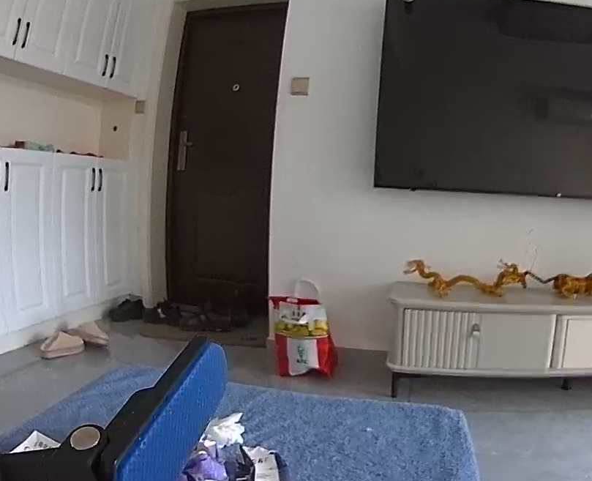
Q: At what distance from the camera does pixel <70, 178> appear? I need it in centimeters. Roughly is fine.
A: about 224 centimeters
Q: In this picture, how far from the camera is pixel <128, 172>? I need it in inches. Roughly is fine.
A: about 107 inches
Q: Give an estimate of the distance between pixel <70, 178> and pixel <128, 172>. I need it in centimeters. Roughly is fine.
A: about 52 centimeters
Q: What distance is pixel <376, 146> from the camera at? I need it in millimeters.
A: about 1815 millimeters
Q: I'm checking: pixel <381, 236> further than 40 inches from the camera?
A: yep
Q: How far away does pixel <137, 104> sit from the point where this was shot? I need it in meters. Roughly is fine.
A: about 2.74 meters
